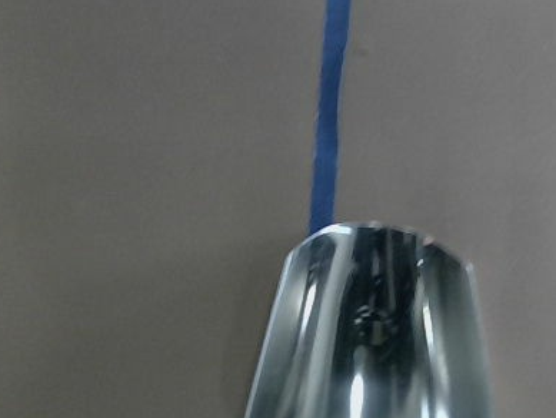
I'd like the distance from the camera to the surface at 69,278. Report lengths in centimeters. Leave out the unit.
27.1

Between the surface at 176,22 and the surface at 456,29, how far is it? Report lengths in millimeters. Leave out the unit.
112

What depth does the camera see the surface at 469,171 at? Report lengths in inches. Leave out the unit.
10.5

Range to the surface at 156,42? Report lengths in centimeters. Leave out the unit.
27.0

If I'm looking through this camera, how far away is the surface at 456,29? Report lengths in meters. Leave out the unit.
0.267

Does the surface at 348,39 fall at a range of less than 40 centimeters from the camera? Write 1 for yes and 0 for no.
1

